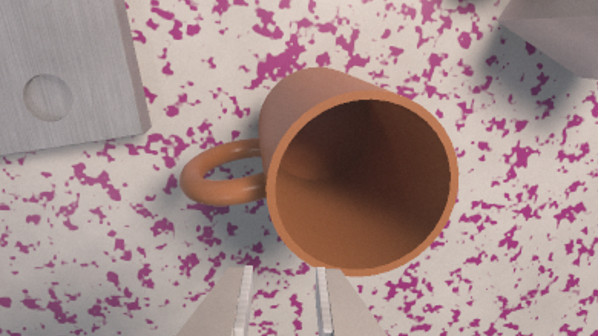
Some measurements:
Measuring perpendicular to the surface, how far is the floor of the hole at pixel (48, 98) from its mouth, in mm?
5 mm
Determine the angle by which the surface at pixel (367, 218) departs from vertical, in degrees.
0°
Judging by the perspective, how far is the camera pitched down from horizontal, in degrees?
73°
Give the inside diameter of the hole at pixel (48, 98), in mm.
24 mm
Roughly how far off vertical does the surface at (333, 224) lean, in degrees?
0°
